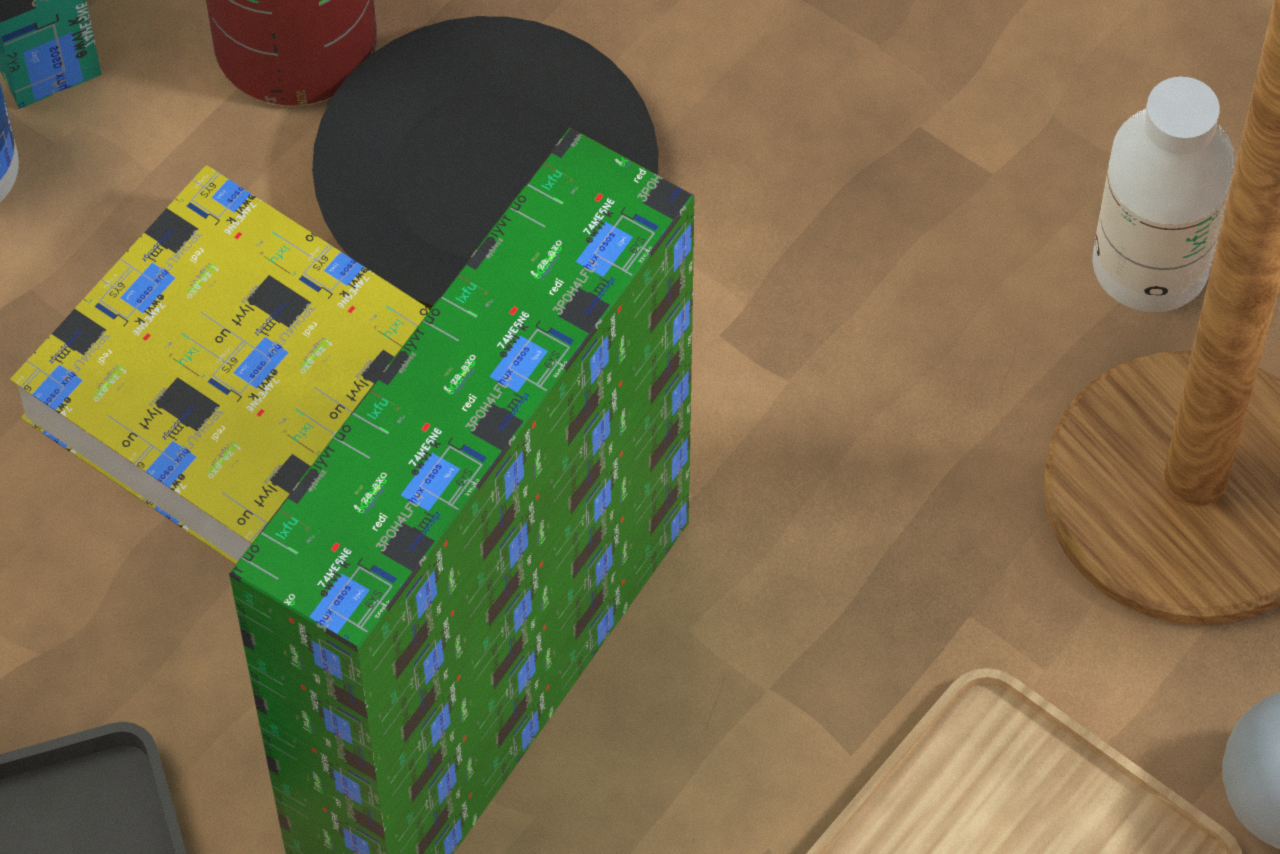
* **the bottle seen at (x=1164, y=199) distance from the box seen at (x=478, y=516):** 0.39 m
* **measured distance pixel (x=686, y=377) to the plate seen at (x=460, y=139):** 0.25 m
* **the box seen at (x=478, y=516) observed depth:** 1.52 m
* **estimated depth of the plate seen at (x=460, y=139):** 1.88 m
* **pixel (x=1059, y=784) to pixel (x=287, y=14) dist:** 0.47 m
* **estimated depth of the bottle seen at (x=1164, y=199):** 1.76 m
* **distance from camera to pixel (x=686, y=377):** 1.67 m
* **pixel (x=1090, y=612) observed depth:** 1.77 m
